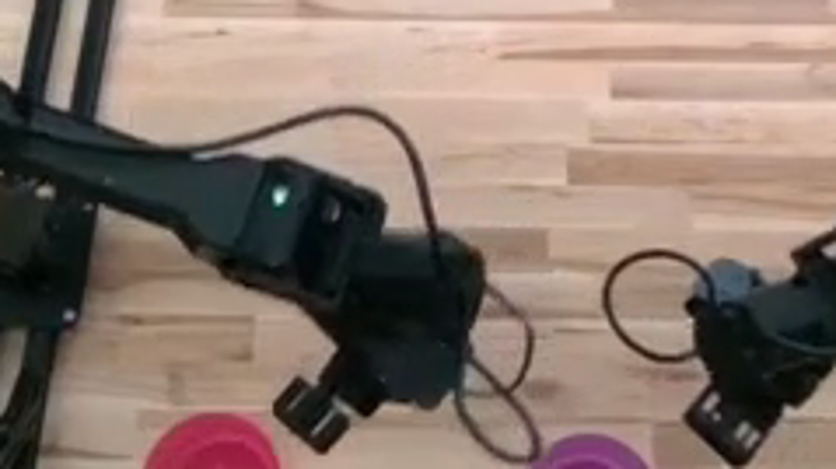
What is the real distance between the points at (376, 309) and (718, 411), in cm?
27.5
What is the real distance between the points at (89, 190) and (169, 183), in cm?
4.7
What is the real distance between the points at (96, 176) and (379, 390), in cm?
27.0
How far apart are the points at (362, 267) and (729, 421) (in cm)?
30.4
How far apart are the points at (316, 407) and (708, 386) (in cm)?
28.4
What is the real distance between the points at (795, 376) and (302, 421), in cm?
35.5
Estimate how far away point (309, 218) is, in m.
0.669
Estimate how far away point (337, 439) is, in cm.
76.9
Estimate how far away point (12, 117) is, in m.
0.639
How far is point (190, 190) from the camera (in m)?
0.651
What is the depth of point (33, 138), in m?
0.639
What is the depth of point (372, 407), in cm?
79.2
